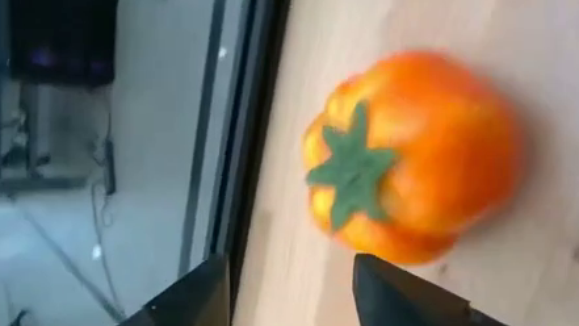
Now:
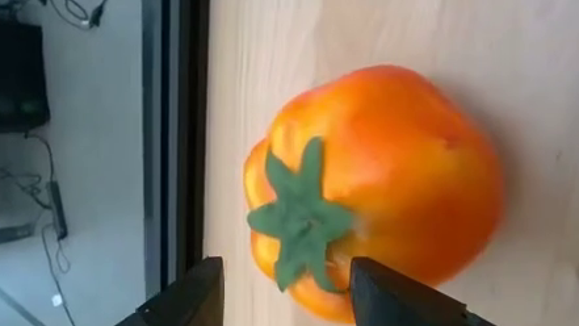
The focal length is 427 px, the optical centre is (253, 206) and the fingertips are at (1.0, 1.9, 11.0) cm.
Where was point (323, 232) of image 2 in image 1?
[371, 172]
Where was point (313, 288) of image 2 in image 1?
[361, 224]
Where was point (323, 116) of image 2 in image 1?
[372, 83]
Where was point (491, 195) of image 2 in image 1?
[510, 157]
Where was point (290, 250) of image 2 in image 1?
[343, 195]
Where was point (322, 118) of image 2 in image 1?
[371, 85]
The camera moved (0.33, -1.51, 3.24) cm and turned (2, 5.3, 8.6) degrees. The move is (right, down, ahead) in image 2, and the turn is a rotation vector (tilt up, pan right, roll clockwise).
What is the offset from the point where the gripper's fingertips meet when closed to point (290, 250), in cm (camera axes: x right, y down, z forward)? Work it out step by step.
In image 1: (343, 195)
Lens distortion: small
Corrected for the turn = (343, 195) rotated by (-2, -5.3, -8.6) degrees = (301, 200)
Parallax in y = 200 - 250 = -50 px
Pixels from centre = 200 - 206 = -6 px
Depth = (focal length × move down - pixels from centre × move ahead) / parallax = (427 × (-1.51) - (-6) × 3.24) / (-50) = (-644.77 - (-19.44)) / (-50) = -625.33 / (-50) = 12.5 cm
Right of the camera = (x - centre x) × depth / focal length = (290 - 253) × 12.5 / 427 = 1.1 cm
Down from the camera = (y - centre y) × depth / focal length = (250 - 206) × 12.5 / 427 = 1.3 cm
From the fingertips = (right, down, depth) - fingertips = (1.1, 1.3, 12.5) - (1.0, 1.9, 11.0) = (0.1, -0.6, 1.5) cm
Between the fingers? no
